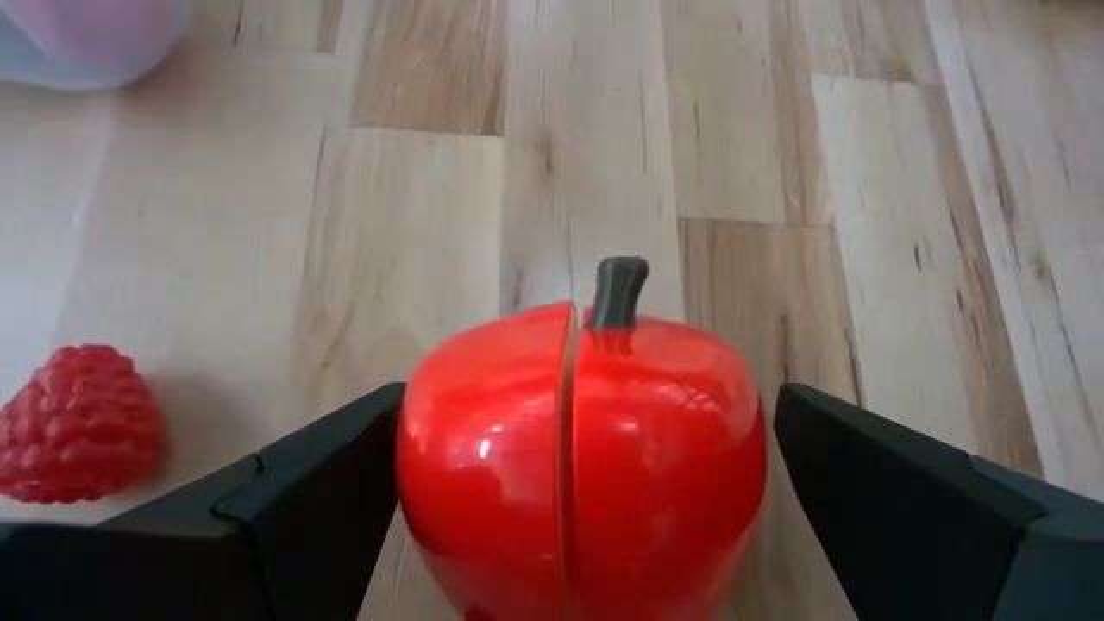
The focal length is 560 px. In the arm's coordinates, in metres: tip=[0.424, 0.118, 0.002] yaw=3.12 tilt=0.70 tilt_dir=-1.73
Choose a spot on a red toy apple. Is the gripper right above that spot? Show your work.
Red toy apple: at (578, 456)
Where the gripper would land: (607, 412)
Error right in the image ≈ -0.011 m
Error up in the image ≈ -0.012 m
Image right, in the arm's axes = (cos(yaw), sin(yaw)) = (cos(3.12), sin(3.12)) = (-1.000, 0.022)
Image up, in the arm's axes = (-sin(yaw), cos(yaw)) = (-0.022, -1.000)
Move = error right × image right + error up × image up = -0.011 × (-1.000, 0.022) + (-0.012) × (-0.022, -1.000) = (0.011, 0.012) m
New position = tip + move = (0.424, 0.118) + (0.011, 0.012) = (0.435, 0.130) m
Distance to move = √(0.011² + 0.012²) = 0.016 m
Lined up (within 0.02 m)? 0.016 < 0.02, so yes
